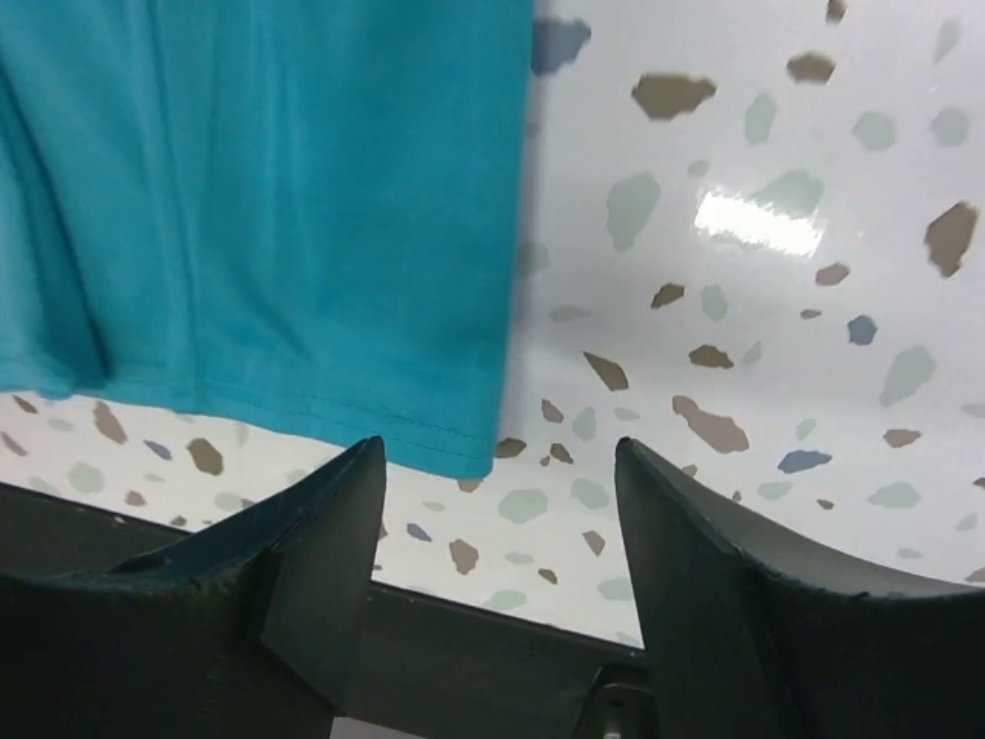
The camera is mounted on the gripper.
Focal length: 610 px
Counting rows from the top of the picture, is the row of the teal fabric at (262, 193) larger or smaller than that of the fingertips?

smaller

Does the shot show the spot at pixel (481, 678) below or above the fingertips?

below

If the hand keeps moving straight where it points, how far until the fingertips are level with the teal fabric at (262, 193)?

70 mm

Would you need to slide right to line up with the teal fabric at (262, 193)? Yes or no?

no

